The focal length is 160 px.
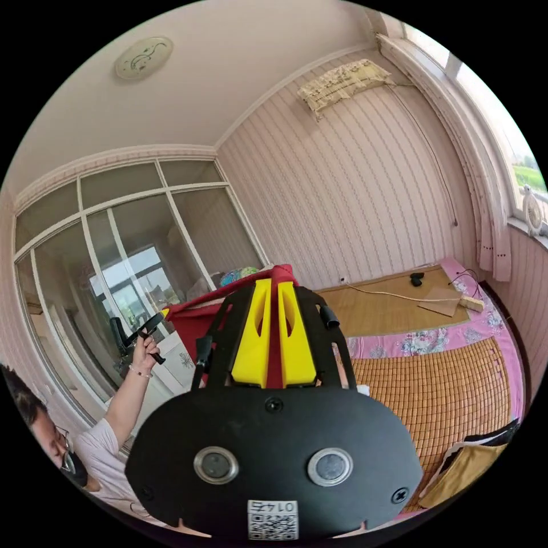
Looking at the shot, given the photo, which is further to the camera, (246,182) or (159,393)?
(246,182)

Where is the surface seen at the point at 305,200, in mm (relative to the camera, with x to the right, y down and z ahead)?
(384, -986, 1842)

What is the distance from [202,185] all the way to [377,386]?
112.65 inches

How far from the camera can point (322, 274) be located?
223.0cm

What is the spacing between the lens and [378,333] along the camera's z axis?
1.124 metres

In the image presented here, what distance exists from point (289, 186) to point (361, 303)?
5.416ft

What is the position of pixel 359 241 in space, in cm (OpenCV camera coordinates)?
(103.4, -46.7, 175.8)

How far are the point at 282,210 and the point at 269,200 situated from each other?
0.801 ft

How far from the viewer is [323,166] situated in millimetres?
1531

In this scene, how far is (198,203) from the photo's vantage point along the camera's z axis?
6.429 ft

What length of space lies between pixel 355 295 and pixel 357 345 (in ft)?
2.532

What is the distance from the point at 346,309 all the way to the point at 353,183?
4.619 ft

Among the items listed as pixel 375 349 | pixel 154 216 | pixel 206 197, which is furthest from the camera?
pixel 206 197

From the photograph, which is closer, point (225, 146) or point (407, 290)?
point (407, 290)

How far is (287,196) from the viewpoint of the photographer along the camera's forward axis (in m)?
1.926

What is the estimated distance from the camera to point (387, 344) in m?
0.975

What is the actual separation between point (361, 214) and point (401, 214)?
1.534 feet

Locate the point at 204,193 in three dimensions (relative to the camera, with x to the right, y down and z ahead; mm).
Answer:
(-1029, -1262, 2018)

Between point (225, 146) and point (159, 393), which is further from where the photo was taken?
point (225, 146)

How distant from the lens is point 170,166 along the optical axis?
5.153 ft

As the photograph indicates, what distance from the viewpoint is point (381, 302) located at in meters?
1.410

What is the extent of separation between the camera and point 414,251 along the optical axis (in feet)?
4.754

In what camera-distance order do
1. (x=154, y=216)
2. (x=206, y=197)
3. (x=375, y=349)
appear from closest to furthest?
(x=375, y=349) → (x=154, y=216) → (x=206, y=197)
